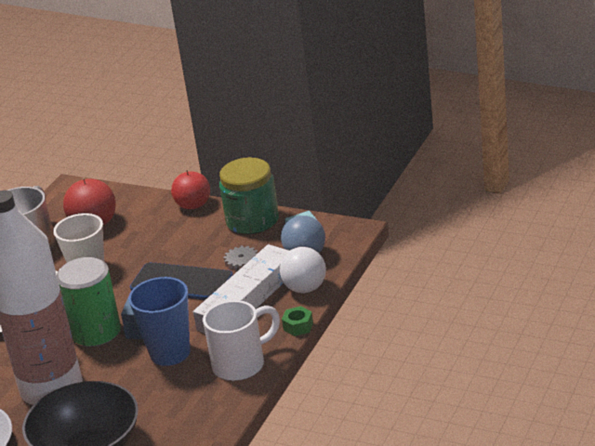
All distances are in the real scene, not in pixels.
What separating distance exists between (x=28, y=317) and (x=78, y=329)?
170 millimetres

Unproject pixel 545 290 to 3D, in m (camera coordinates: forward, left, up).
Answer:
(3.450, -0.569, -0.155)

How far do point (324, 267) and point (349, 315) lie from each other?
129.2 centimetres

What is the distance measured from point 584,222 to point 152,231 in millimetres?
1583

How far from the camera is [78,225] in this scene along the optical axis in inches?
90.71

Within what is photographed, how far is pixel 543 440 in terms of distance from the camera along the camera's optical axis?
3030 mm

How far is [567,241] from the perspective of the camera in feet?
11.821

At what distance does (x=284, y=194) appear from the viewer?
11.546 feet

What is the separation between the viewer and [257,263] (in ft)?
7.245

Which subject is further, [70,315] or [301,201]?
[301,201]

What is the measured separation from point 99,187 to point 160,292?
0.339 metres

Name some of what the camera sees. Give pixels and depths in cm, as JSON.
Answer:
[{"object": "ball", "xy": [303, 233], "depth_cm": 222.2}, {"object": "nut", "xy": [297, 321], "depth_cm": 210.4}]

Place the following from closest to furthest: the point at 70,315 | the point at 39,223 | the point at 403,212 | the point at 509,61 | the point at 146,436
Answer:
1. the point at 146,436
2. the point at 70,315
3. the point at 39,223
4. the point at 403,212
5. the point at 509,61

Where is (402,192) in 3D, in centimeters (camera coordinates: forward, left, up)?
(386.8, -26.9, 7.8)

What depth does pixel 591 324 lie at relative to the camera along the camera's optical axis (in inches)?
130.89

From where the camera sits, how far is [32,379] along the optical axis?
2020mm

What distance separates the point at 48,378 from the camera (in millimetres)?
2020

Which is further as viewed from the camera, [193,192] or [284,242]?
[193,192]
